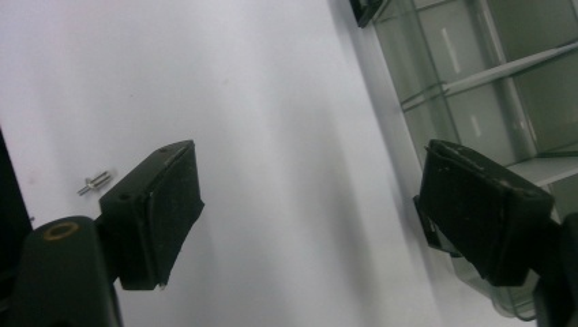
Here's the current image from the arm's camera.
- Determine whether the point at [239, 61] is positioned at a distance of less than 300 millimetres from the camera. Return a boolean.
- True
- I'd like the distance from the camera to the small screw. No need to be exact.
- The distance between the camera and the small screw comes out to 152 millimetres.
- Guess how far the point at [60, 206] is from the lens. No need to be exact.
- The range from the camera to the point at [60, 206] is 153 millimetres.
